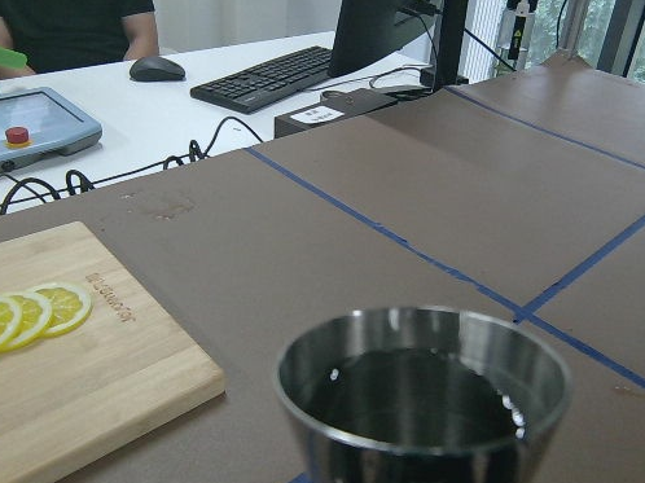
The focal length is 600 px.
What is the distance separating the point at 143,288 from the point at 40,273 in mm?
80

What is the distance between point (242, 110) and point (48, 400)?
0.81 metres

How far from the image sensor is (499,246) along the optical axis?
0.59m

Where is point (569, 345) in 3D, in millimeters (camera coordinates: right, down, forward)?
(195, 82, 470)

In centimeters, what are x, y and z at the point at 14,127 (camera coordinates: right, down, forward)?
(-43.2, -16.1, 86.8)

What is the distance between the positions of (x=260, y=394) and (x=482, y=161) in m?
0.47

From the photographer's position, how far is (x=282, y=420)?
0.40 meters

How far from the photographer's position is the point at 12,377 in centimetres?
38.9

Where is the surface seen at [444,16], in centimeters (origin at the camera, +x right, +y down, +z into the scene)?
(21.4, -39.4, 103.3)

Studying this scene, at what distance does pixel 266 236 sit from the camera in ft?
1.90

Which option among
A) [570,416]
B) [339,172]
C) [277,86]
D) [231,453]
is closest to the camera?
[231,453]

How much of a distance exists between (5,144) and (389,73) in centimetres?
79.5

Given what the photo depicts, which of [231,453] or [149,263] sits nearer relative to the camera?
[231,453]

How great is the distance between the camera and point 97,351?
41.3 cm

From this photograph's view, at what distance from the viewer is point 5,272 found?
1.569 ft

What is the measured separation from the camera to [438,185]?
2.268 ft

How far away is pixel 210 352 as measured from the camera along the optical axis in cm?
44.3

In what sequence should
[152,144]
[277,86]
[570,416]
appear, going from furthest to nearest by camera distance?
[277,86]
[152,144]
[570,416]

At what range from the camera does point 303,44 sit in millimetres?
1518

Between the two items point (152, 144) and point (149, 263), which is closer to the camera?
point (149, 263)

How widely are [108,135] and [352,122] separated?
419mm

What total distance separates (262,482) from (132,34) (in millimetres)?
1500

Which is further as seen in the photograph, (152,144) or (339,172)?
(152,144)
